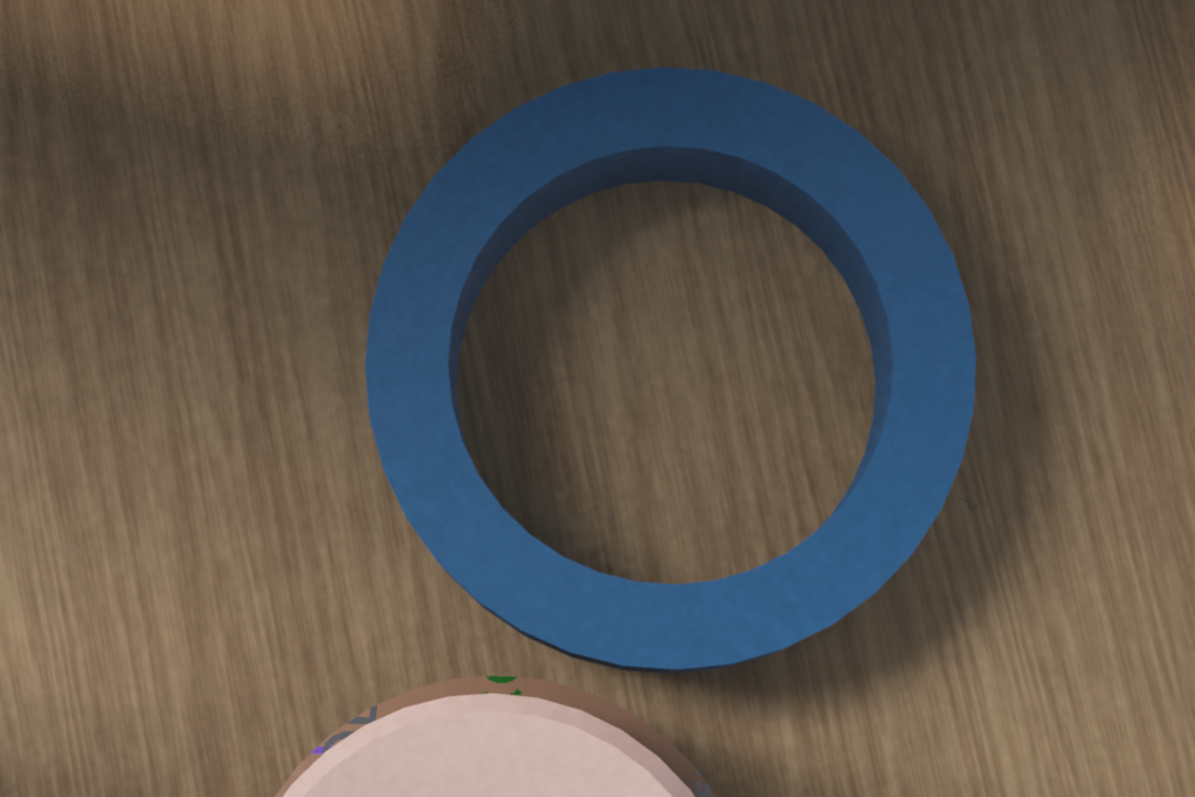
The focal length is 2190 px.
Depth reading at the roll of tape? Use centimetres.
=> Roughly 38.0 cm.
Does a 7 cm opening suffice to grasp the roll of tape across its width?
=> no
